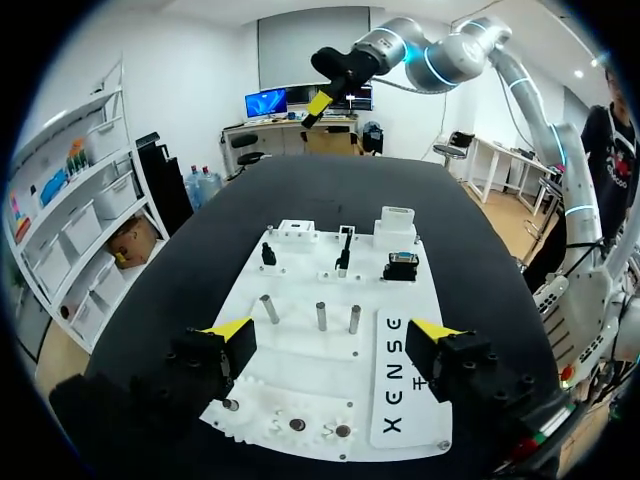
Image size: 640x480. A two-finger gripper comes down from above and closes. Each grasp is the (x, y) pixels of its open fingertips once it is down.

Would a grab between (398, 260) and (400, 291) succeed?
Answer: Yes

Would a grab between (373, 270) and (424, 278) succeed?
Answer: Yes

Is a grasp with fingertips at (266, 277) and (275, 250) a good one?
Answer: Yes

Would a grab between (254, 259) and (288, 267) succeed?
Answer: Yes

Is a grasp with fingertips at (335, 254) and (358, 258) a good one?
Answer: Yes

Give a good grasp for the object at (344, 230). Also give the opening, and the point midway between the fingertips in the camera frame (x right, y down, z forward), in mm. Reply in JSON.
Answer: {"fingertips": [[337, 250], [357, 252]], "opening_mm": 27, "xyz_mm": [24, 10, 287]}

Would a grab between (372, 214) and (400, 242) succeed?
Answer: Yes

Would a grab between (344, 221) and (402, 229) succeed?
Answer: No

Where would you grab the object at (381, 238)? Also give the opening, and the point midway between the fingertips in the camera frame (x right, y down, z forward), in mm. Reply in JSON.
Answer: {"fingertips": [[366, 223], [423, 232]], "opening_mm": 85, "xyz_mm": [94, -24, 293]}

